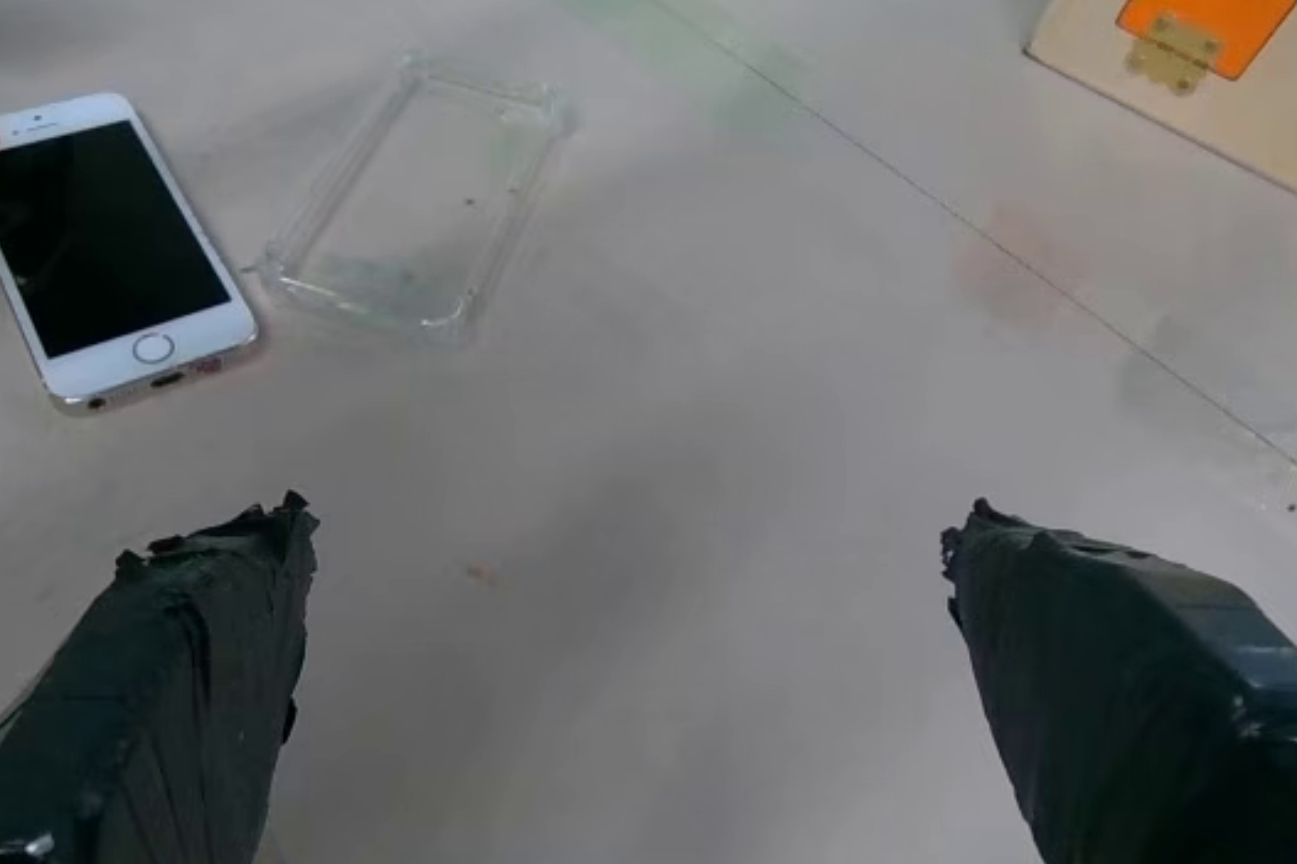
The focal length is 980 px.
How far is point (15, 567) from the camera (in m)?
0.222
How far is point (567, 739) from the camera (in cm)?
20.7
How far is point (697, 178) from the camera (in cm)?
32.1
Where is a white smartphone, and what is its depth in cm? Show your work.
Pixel: (129, 306)
Edge pixels: (4, 285), (189, 204)
Span in the image = sqrt((189 - 4)**2 + (285 - 204)**2) = 202 px
Actual span ~ 5.7 cm
Depth = focal length * actual span / span in the image = 980 * 5.7 / 202 = 27.7 cm
